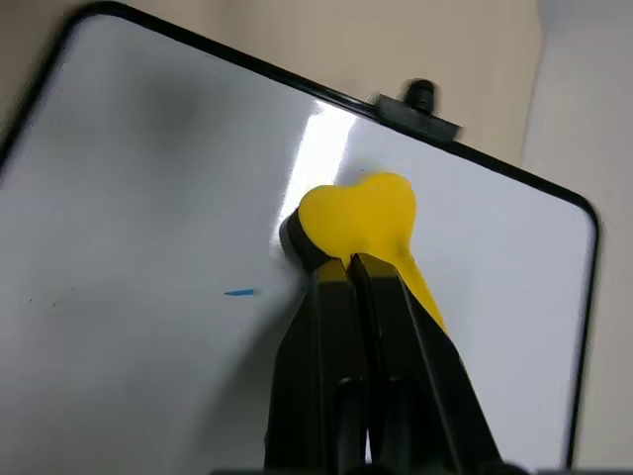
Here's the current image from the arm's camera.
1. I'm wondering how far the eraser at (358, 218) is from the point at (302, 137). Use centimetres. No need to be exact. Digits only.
3
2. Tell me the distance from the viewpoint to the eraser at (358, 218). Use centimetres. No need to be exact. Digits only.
10
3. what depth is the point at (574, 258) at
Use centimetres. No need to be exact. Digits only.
13
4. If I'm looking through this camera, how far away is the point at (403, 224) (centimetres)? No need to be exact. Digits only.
11
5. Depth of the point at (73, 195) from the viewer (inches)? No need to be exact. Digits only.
4
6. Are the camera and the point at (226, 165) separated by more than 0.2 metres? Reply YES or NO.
NO
